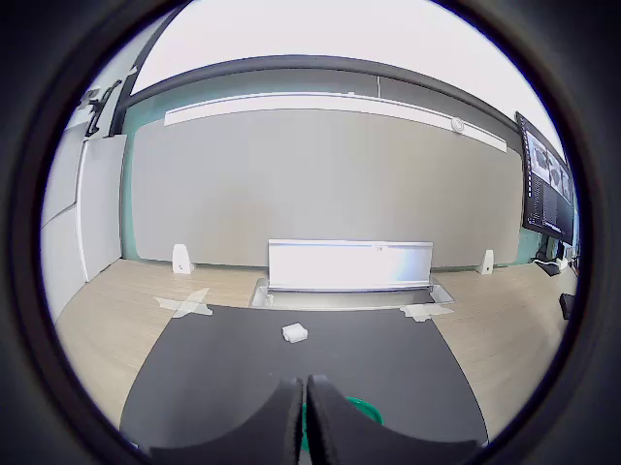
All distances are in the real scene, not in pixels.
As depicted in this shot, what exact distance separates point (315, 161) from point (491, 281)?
47.0 centimetres

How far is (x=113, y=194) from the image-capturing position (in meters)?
0.471

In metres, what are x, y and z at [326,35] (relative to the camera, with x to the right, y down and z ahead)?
(0.023, -0.352, 0.317)

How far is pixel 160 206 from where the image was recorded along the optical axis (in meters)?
0.473

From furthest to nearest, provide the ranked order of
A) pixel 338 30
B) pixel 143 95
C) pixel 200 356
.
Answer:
pixel 143 95 > pixel 338 30 > pixel 200 356

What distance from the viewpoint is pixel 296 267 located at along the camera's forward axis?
497mm

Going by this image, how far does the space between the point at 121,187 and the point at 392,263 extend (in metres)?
0.667

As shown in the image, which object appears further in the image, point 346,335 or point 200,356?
point 346,335

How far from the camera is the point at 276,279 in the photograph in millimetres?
501

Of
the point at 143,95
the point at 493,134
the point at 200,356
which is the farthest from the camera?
the point at 493,134

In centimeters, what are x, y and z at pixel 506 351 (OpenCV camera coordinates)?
(28.8, 16.7, 24.5)

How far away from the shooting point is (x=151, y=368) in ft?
0.729

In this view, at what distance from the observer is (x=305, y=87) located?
1.440 ft

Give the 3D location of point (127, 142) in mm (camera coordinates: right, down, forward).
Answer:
(-474, -249, 461)

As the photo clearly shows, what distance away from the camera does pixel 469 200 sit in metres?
0.467

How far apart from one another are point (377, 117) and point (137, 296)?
0.539 meters

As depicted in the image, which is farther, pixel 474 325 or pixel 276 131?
pixel 276 131

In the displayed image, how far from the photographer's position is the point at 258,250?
0.503 meters

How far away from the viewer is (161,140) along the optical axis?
0.427m

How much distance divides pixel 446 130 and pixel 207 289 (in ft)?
1.759

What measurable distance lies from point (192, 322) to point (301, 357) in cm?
16.8

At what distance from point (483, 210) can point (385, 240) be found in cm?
24.8

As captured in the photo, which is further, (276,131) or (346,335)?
(276,131)
